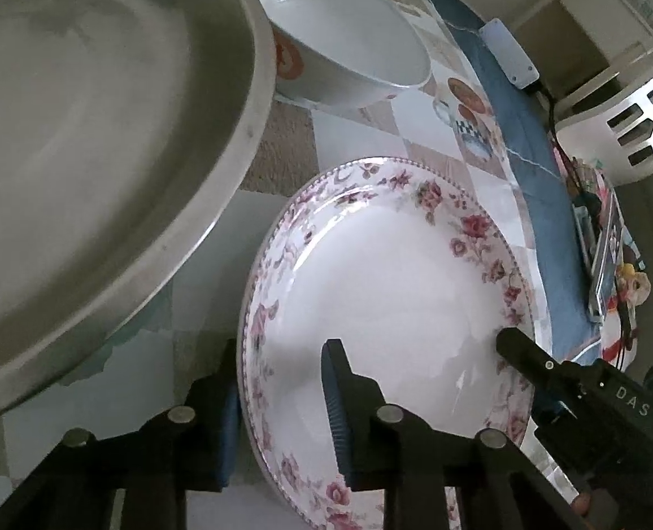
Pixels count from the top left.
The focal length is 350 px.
3D distance between pixel (268, 326) and the steel tray at (17, 156) (mm):
112
distance camera to the floral plate at (390, 280) (mm):
168
distance from camera to pixel (261, 145) (mm):
158
